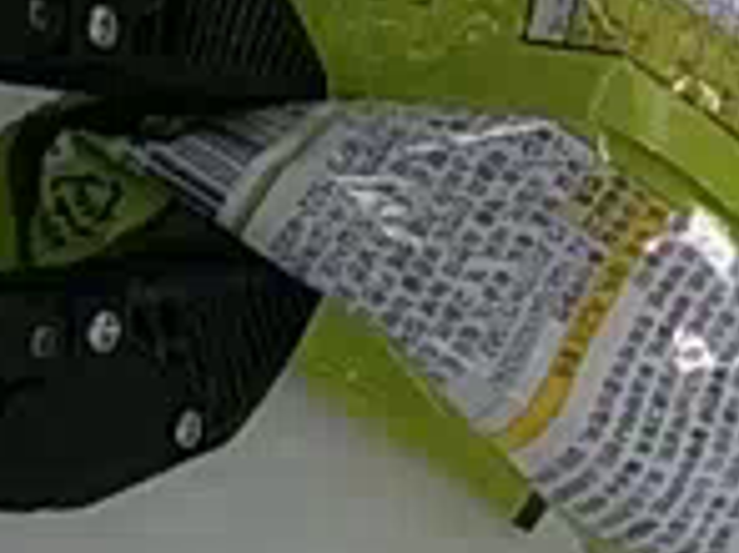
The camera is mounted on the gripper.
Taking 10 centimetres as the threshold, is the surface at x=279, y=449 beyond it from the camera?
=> Yes
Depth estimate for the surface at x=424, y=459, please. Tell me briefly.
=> Roughly 22.2 centimetres from the viewpoint.
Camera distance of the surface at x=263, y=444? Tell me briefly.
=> 21.3 centimetres or so.
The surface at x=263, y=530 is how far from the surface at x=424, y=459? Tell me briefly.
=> Close to 3.3 centimetres.
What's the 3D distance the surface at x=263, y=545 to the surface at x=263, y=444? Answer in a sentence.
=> My estimate is 1.8 centimetres.
